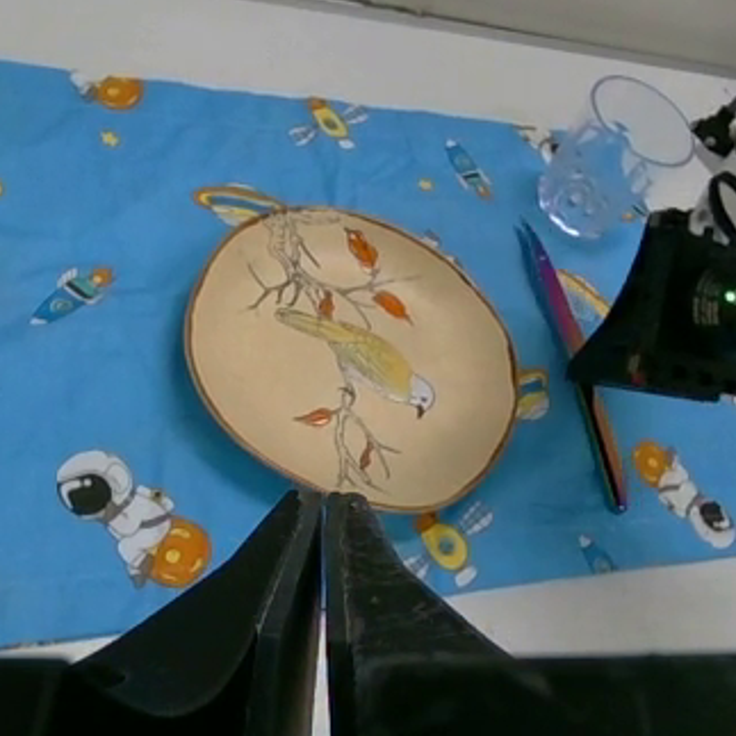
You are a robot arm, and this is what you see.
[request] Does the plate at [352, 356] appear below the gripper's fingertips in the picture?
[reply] No
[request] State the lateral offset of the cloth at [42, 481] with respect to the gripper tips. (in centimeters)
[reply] Left: 14.3 centimeters
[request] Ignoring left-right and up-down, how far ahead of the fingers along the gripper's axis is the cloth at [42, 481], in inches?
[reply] Approximately 6.3 inches
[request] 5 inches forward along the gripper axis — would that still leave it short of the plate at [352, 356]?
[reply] Yes
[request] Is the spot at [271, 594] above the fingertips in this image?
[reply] No
